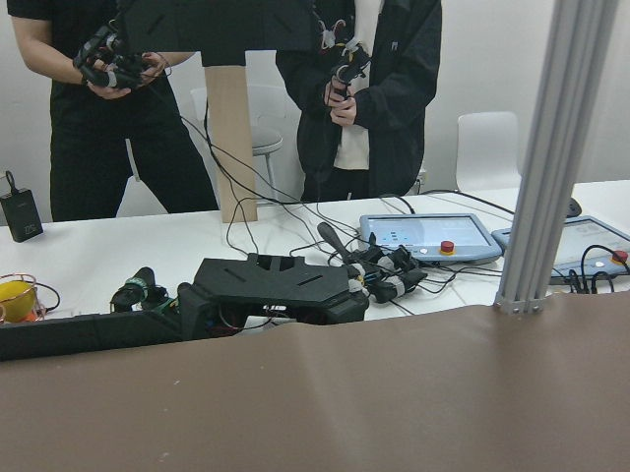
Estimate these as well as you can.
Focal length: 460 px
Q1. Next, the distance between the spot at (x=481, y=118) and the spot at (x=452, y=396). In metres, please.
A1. 1.859

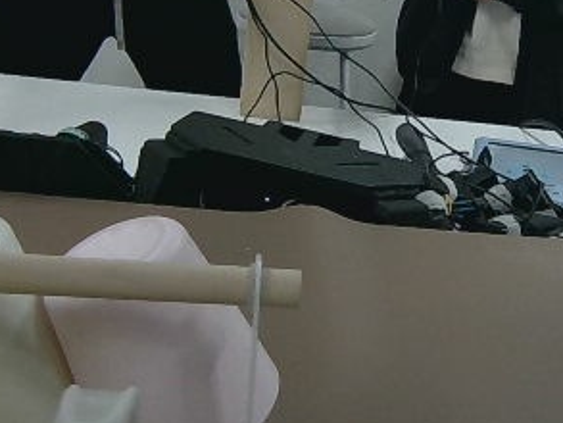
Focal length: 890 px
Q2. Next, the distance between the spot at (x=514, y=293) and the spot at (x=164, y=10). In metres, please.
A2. 1.313

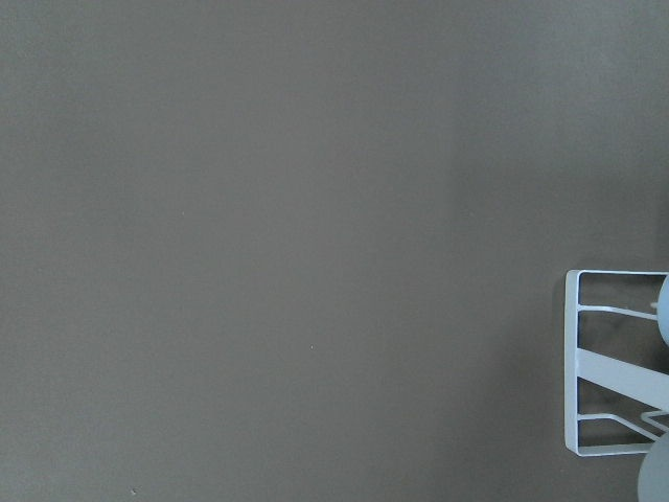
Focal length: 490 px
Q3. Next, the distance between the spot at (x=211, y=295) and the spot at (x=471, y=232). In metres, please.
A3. 0.184

